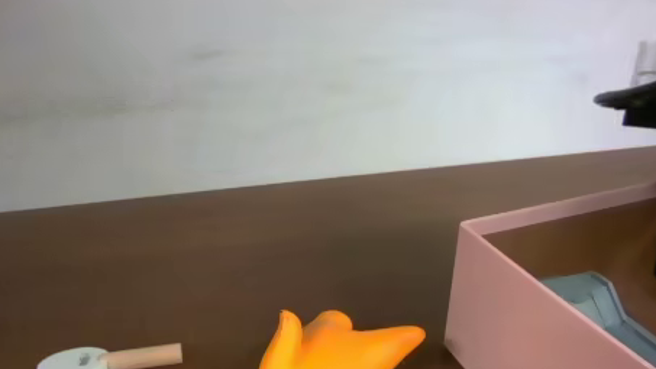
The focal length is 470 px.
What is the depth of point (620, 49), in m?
0.556
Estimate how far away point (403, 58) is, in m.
0.552
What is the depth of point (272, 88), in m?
0.563
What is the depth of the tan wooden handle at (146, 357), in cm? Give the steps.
Real span: about 5.3 cm
Edges: (106, 362), (181, 353)
Span in the image = sqrt((181 - 106)^2 + (362 - 353)^2) = 76 px
Distance from the camera = focal length * real span / span in the image = 470 * 5.3 / 76 = 32.8 cm
